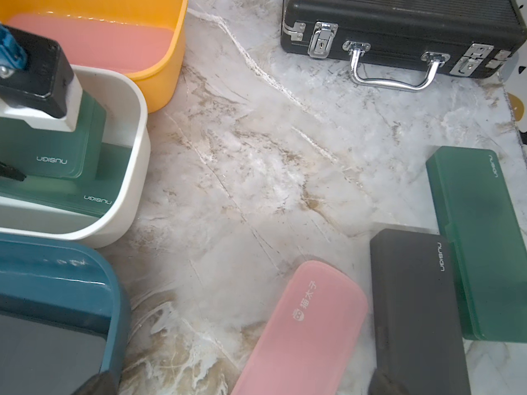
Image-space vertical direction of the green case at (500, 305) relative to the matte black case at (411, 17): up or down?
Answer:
Down.
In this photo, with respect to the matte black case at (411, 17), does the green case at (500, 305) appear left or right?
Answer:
Right.
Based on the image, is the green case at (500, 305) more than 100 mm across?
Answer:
No.
